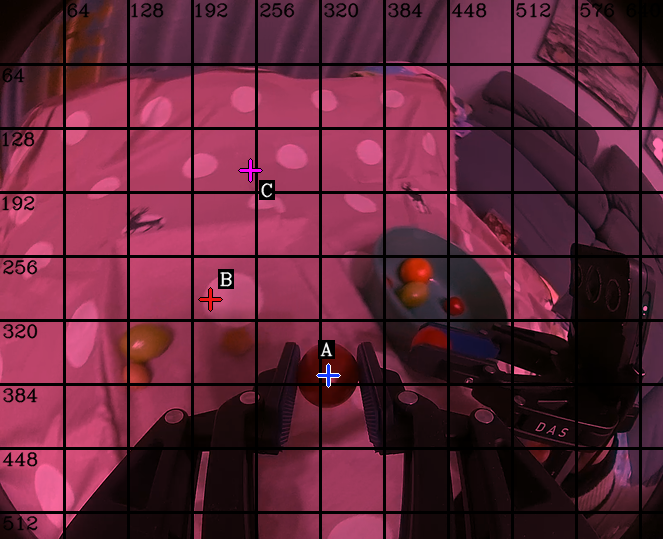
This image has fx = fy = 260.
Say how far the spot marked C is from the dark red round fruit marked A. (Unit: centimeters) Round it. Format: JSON {"result_cm": 46}
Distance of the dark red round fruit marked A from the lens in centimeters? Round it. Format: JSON {"result_cm": 10}
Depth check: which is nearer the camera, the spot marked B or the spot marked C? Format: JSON {"result": "spot marked B"}
